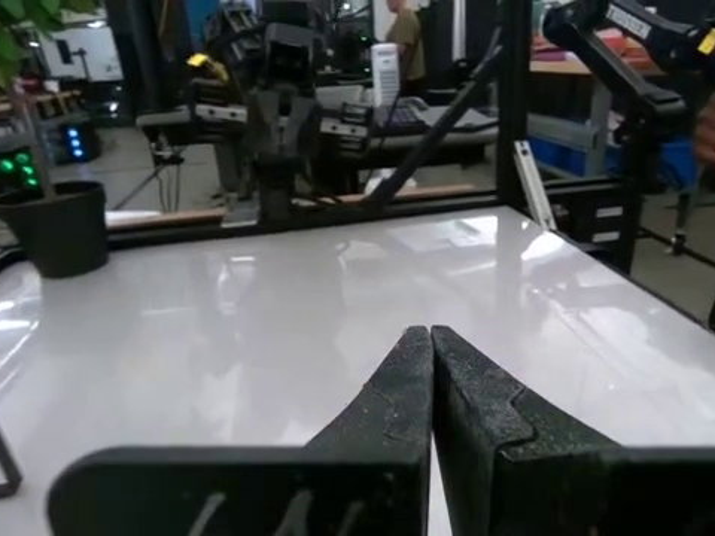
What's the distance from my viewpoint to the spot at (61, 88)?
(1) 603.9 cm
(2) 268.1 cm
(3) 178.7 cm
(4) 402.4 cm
(4)

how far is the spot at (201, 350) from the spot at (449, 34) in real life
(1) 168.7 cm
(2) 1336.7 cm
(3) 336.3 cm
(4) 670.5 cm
(3)

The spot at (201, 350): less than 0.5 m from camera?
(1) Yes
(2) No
(1)

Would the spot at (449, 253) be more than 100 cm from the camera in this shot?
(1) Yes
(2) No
(2)

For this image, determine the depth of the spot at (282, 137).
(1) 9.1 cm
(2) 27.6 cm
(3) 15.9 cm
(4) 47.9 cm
(4)

